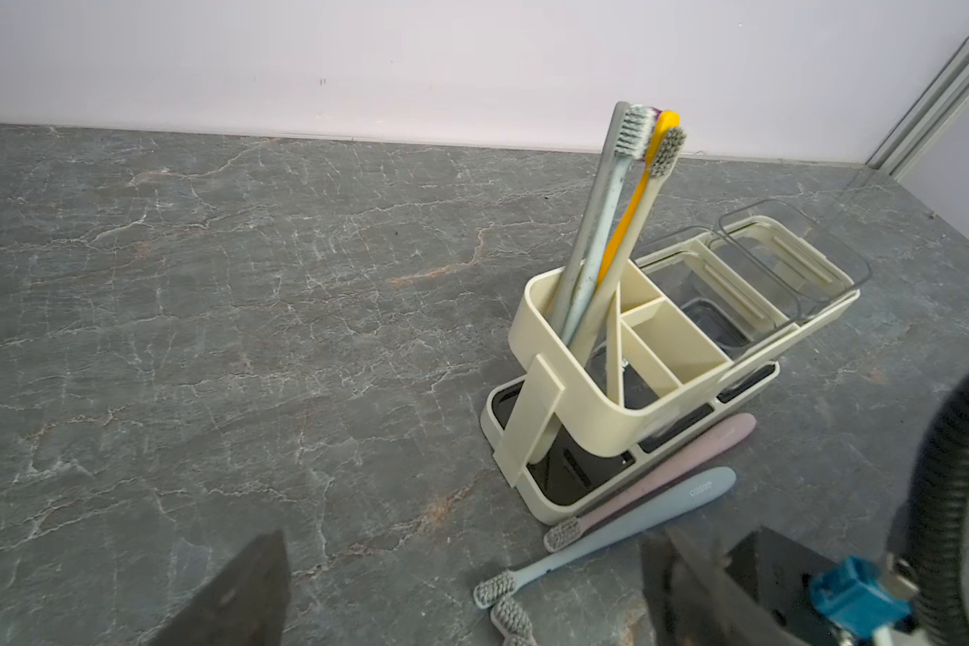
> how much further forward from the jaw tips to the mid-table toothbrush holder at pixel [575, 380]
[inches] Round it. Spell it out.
Four inches
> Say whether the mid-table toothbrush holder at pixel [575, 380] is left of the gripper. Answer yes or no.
No
